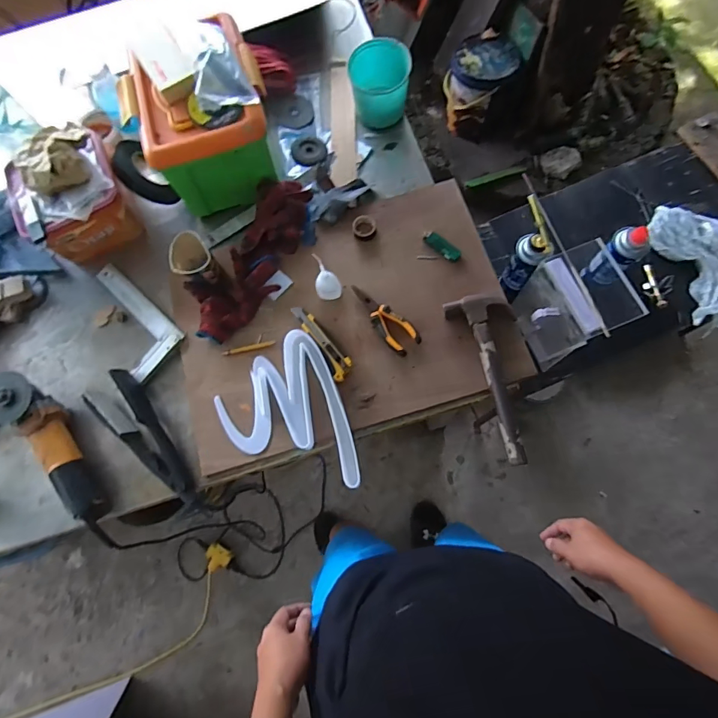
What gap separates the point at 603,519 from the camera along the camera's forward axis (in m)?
1.360

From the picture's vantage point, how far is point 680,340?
1.417 meters

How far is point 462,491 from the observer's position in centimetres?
142.2

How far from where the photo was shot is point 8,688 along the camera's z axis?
1.316 m

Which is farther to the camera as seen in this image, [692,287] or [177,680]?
[177,680]

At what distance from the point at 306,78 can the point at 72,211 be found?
57.3cm

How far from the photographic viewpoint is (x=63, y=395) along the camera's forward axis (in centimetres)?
81.6

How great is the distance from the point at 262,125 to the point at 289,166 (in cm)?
16.9

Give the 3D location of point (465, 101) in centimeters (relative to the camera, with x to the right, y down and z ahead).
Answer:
(35.9, -86.3, 146.6)

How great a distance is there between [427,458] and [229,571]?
0.717m

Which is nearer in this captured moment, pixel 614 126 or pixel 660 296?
pixel 660 296

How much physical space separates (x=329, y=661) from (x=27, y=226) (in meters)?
0.845

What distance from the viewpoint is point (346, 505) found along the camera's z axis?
141.6 cm

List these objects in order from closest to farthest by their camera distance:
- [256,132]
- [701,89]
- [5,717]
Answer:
[256,132] → [5,717] → [701,89]

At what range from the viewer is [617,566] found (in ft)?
1.833

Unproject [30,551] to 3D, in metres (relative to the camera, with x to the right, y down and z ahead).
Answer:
(-0.887, 0.521, 1.181)

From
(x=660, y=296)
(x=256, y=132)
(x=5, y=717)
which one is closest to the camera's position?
(x=256, y=132)

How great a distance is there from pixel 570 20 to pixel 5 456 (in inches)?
71.90

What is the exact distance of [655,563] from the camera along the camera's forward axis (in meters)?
1.330

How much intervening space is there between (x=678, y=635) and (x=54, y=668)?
64.50 inches

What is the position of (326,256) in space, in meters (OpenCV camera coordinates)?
(-0.063, -0.201, 0.855)

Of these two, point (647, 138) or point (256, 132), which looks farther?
point (647, 138)

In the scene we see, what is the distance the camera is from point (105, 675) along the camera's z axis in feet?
4.315
